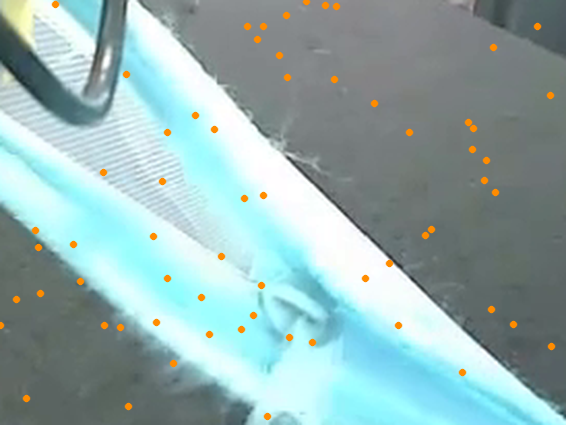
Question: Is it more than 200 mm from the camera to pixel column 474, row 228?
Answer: Yes.

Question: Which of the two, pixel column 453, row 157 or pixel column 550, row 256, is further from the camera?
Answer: pixel column 453, row 157

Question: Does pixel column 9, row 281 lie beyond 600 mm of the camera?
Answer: No.

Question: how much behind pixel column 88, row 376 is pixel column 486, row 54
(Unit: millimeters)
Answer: 190

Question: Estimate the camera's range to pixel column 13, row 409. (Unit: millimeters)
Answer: 303

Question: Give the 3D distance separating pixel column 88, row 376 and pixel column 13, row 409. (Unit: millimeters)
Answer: 26

